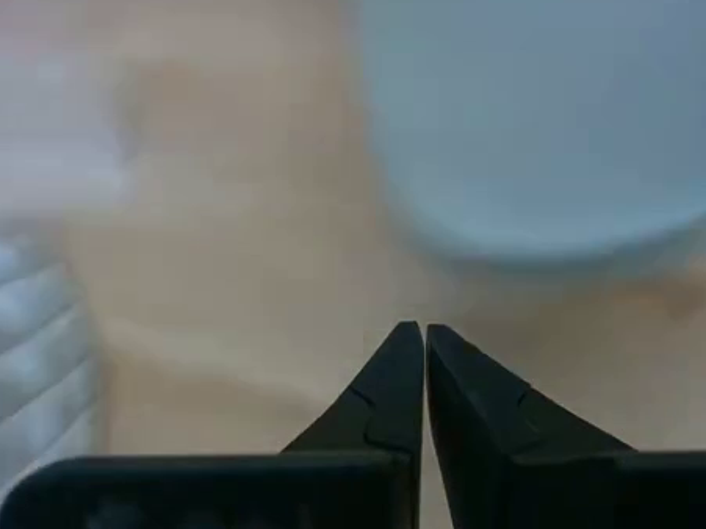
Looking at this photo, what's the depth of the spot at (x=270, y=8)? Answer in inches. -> 5.4 in
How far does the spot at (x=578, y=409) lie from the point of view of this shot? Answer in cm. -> 10.3 cm
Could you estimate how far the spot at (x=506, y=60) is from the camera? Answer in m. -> 0.112 m
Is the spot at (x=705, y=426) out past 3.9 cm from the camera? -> yes
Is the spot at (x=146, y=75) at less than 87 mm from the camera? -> no
